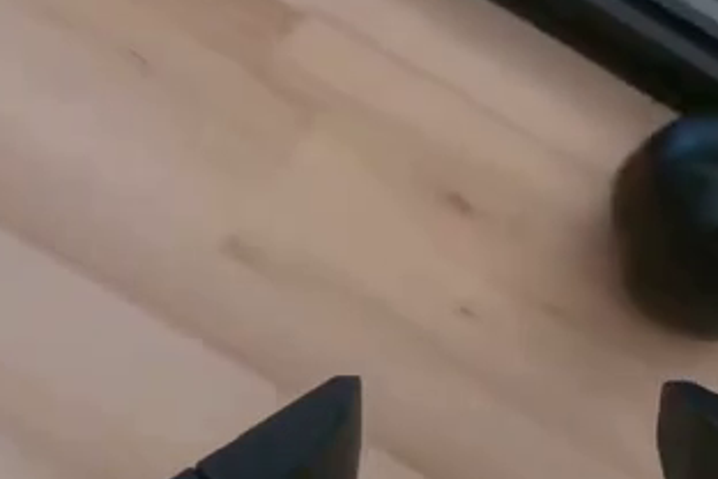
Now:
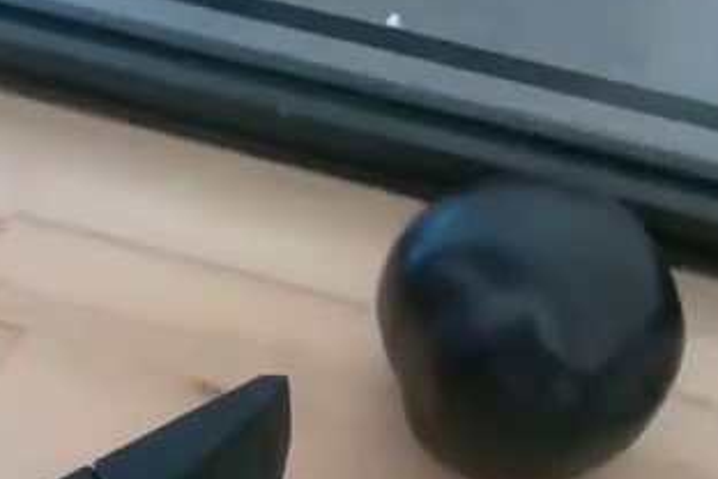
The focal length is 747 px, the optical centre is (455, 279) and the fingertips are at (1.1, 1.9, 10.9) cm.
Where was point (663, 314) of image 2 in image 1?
out of view
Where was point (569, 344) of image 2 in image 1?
out of view
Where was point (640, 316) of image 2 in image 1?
out of view
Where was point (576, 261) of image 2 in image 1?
out of view
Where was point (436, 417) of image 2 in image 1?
[654, 274]
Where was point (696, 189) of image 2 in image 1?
out of view
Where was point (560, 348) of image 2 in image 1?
out of view
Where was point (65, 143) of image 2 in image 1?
out of view
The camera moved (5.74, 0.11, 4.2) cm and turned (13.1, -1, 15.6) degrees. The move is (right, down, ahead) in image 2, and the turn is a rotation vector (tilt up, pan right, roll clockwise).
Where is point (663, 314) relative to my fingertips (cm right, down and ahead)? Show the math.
Same point in image 1: out of view, so can't triangulate
Depth by eye ≈ 12.8 cm
Right of the camera = (x − centre x) × depth / focal length = (663 − 455) × 12.8 / 747 = 3.6 cm
Down from the camera = (y − centre y) × depth / focal length = (314 − 279) × 12.8 / 747 = 0.6 cm
Offset = (right, down, depth) − fingertips = (3.6, 0.6, 12.8) − (1.1, 1.9, 10.9) = (2.5, -1.3, 1.9) cm
Is that point where the fingertips would close? no
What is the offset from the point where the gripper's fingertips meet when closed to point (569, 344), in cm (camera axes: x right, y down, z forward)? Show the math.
Same point in image 1: out of view, so can't triangulate
Depth by eye ≈ 12.1 cm
Right of the camera = (x − centre x) × depth / focal length = (569 − 455) × 12.1 / 747 = 1.8 cm
Down from the camera = (y − centre y) × depth / focal length = (344 − 279) × 12.1 / 747 = 1.1 cm
Offset = (right, down, depth) − fingertips = (1.8, 1.1, 12.1) − (1.1, 1.9, 10.9) = (0.7, -0.8, 1.2) cm
Is that point where the fingertips would close? maybe
